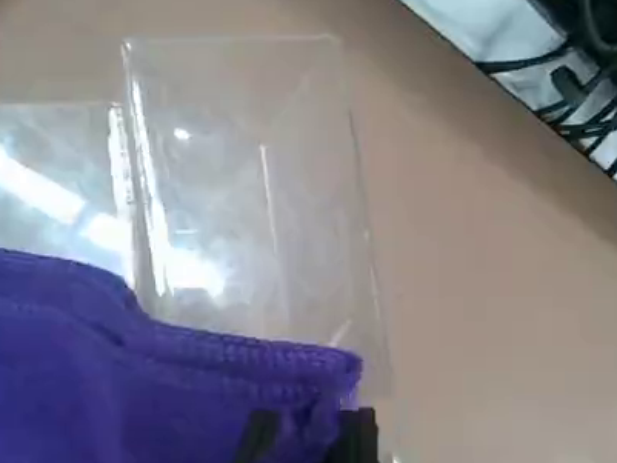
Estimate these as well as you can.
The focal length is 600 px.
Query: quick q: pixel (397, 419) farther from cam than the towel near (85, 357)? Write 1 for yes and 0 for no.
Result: 1
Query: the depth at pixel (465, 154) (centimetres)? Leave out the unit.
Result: 39.1
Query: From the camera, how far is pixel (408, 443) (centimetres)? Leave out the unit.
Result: 35.8
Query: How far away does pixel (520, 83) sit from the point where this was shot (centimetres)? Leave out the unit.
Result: 40.8
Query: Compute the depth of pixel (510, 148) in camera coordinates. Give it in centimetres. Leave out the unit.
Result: 40.0
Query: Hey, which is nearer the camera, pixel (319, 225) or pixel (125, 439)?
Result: pixel (125, 439)
